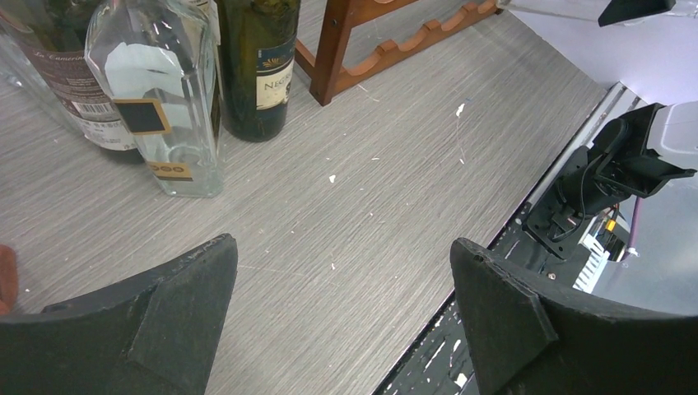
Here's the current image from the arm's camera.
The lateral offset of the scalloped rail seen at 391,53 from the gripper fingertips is 6 cm to the right.
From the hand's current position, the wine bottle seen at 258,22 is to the left.
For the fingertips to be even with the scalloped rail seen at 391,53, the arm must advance 39 cm.
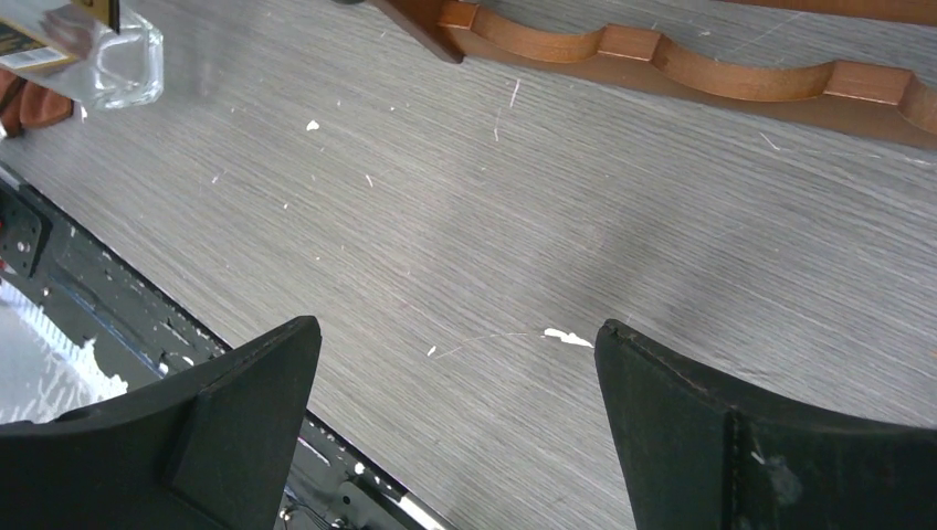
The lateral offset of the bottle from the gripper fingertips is 26 cm to the left.
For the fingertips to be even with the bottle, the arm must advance 25 cm.
